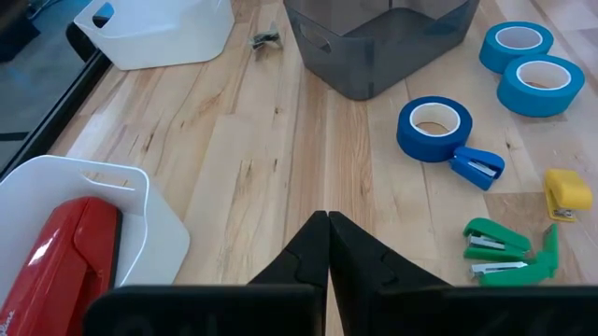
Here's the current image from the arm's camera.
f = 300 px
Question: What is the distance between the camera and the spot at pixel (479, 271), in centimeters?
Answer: Roughly 20.0 centimeters from the viewpoint.

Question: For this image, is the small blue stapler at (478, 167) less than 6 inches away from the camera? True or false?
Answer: False

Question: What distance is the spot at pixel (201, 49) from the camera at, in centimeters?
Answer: I'd say 41.8 centimeters.

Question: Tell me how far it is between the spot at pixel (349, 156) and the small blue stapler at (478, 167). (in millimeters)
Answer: Straight line: 109 millimeters.

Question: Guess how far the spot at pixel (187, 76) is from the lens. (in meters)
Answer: Approximately 0.428 meters.

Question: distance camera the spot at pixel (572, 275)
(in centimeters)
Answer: I'd say 20.0 centimeters.

